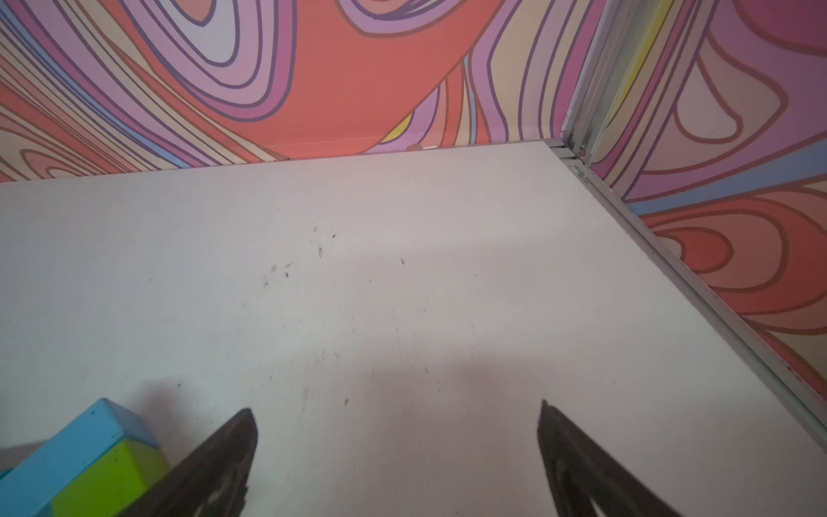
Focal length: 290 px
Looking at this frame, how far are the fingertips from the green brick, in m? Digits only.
0.129
